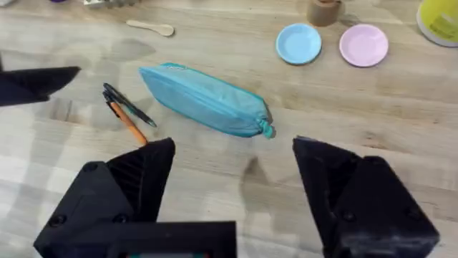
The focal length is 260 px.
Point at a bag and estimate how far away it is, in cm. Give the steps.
Location: (205, 99)
Opposite edges: (140, 71), (271, 126)
Apparent size = sqrt((271 - 140)^2 + (126 - 71)^2) = 142 px
Physical size: about 22.8 cm
Distance from the camera = focal length * physical size / apparent size = 260 * 22.8 / 142 = 41.7 cm
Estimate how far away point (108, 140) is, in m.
0.510
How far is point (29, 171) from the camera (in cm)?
52.4
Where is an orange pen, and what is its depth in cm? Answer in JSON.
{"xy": [118, 111], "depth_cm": 51.0}
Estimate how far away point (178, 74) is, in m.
0.411
